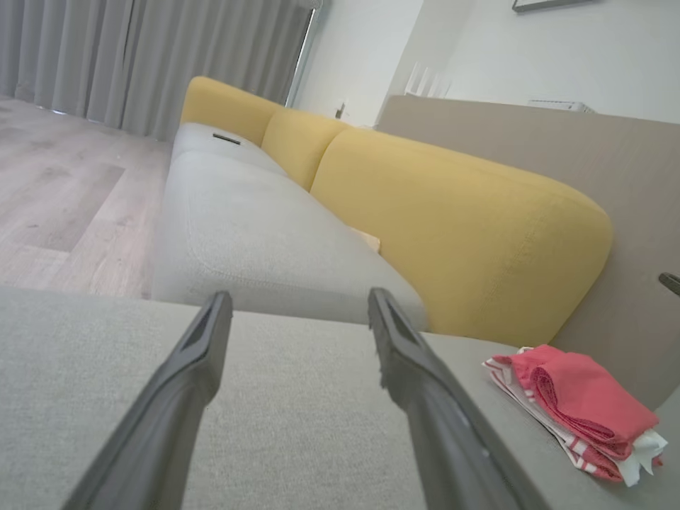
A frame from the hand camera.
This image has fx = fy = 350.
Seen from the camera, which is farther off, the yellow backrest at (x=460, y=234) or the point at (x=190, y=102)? the point at (x=190, y=102)
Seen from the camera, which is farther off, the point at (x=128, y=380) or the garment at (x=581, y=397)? the garment at (x=581, y=397)
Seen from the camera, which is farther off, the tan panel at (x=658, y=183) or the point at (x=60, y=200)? the point at (x=60, y=200)
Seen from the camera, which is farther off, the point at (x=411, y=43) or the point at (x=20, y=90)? the point at (x=20, y=90)
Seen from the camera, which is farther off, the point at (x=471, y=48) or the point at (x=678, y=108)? the point at (x=471, y=48)
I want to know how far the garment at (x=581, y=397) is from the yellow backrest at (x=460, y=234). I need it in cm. 47.6 cm
